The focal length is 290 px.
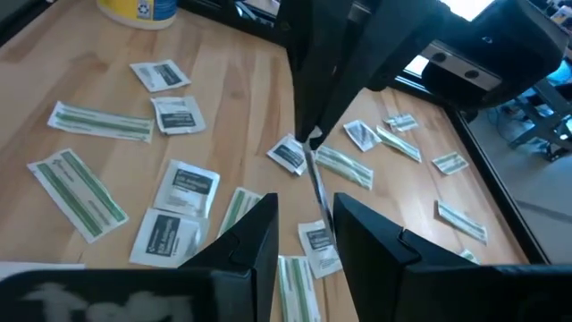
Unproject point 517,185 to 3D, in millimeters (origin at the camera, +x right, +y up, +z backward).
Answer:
(1960, -229, -2425)

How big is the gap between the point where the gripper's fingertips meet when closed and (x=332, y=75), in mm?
54

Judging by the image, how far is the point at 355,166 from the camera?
0.409 m

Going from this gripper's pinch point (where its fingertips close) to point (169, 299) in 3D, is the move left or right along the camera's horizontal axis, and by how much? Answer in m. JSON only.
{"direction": "left", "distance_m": 0.024}

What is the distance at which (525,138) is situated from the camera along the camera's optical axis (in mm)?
2803

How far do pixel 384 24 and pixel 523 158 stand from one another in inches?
138.92

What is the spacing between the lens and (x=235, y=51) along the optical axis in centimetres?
47.1

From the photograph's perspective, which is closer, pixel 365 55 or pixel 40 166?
pixel 365 55

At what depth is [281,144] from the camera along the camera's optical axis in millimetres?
378

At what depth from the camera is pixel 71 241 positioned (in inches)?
8.71

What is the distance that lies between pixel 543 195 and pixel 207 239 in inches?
126.81

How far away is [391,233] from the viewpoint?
7.3 centimetres

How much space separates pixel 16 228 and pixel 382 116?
0.507m

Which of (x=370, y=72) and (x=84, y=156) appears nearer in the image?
(x=370, y=72)

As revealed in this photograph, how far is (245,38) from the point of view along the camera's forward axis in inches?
20.05

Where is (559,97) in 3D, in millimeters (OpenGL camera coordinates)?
(2487, 552, -2601)

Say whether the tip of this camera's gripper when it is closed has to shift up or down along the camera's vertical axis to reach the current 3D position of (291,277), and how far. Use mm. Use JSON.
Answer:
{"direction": "down", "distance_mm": 94}

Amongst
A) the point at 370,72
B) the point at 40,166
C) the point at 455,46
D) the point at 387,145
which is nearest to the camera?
the point at 370,72

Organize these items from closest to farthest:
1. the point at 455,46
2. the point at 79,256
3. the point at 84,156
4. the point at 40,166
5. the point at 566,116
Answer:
the point at 455,46, the point at 79,256, the point at 40,166, the point at 84,156, the point at 566,116

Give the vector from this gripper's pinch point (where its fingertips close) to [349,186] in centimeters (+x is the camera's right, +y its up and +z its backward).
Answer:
(7.5, -1.8, -27.3)

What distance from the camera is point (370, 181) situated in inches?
15.93

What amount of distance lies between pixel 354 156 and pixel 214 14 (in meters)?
0.336

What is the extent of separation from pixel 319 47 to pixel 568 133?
3885 mm

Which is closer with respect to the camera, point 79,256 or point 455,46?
point 455,46

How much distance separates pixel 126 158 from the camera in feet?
0.924

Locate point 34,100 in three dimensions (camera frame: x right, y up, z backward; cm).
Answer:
(-24.4, 5.6, -28.1)

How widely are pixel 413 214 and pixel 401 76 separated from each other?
0.363 metres
